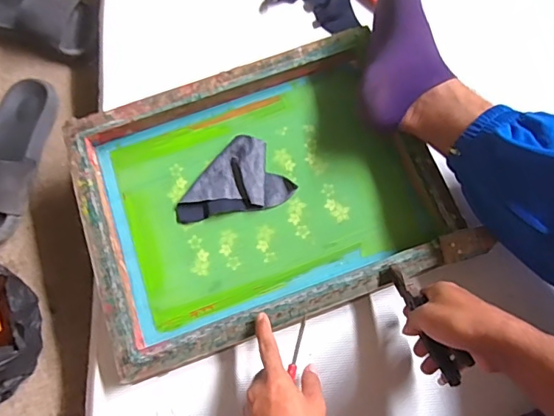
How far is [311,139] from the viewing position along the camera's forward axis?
27.39 inches

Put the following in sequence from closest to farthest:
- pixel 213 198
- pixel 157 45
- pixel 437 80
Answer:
pixel 437 80 → pixel 213 198 → pixel 157 45

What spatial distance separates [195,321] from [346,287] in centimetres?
19.9

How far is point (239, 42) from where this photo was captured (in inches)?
30.08

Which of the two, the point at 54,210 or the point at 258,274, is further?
the point at 54,210

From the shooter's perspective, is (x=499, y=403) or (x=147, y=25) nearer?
(x=499, y=403)

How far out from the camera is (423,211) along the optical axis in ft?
2.047

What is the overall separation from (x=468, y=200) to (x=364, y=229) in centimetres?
13.6

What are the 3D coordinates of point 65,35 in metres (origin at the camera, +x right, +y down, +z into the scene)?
(-0.347, -0.284, 0.816)

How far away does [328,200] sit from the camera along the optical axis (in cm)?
66.4

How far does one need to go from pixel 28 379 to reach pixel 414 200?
584mm

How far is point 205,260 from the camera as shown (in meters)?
0.657

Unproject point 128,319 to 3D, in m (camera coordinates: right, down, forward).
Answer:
(-0.182, 0.136, 0.606)

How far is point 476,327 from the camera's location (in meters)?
0.444

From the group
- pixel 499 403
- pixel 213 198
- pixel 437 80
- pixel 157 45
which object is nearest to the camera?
pixel 499 403

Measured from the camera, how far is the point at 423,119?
1.994ft

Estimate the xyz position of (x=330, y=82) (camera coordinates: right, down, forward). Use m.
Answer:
(0.078, -0.182, 0.708)

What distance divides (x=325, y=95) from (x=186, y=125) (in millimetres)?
206

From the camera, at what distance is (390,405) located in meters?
0.581

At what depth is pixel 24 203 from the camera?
759 mm

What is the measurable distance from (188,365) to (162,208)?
21.3 cm

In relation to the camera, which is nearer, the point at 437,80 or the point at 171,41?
the point at 437,80

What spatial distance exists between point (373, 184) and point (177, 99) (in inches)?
11.69
